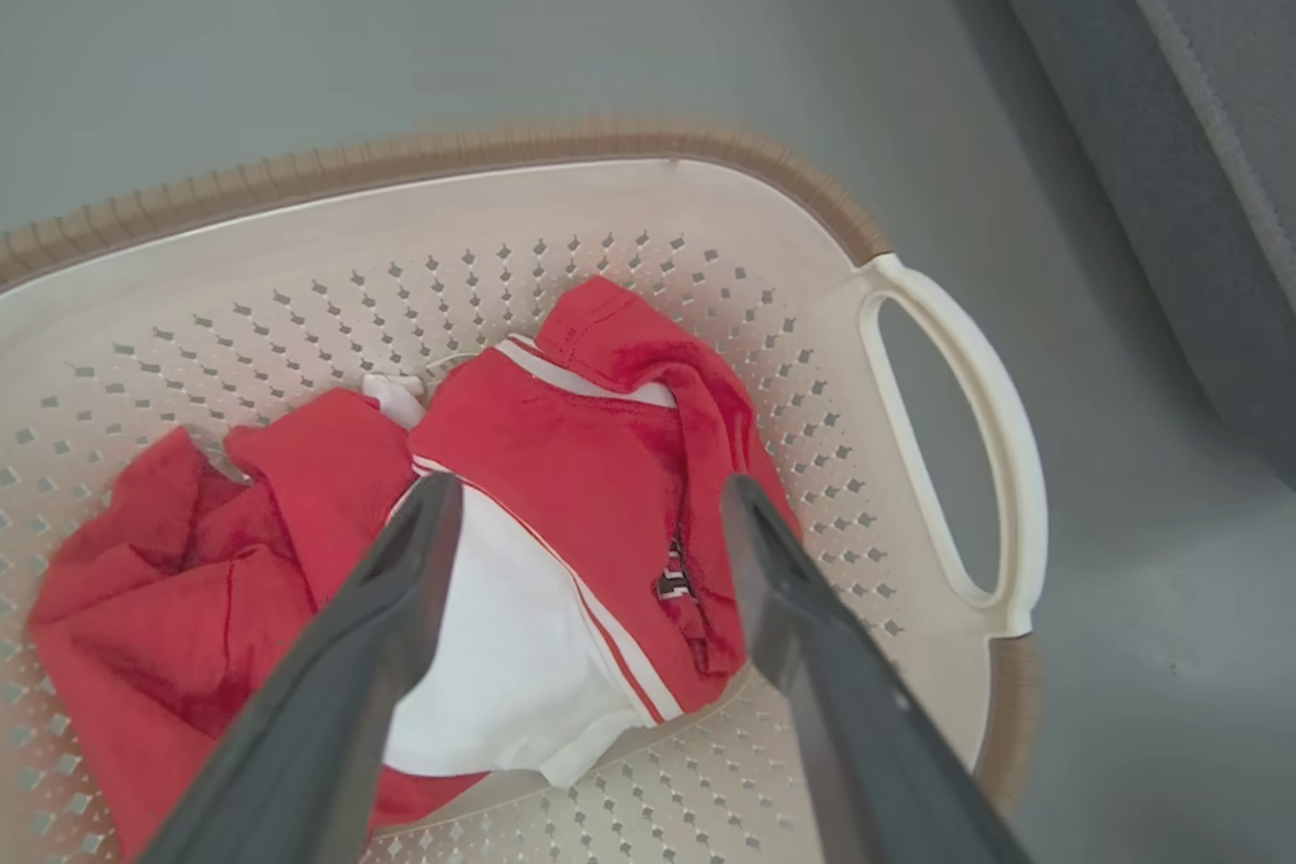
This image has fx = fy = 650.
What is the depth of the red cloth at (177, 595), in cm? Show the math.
True size ~ 15.0 cm
Edges: (76, 731), (331, 391)
Size in pixels = sqrt((331 - 76)**2 + (731 - 391)**2) = 425 px
Distance from the camera = focal length * true size / size in pixels = 650 * 15.0 / 425 = 22.9 cm
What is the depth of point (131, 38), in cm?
32.2
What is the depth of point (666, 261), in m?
0.250
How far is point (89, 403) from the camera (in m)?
0.210
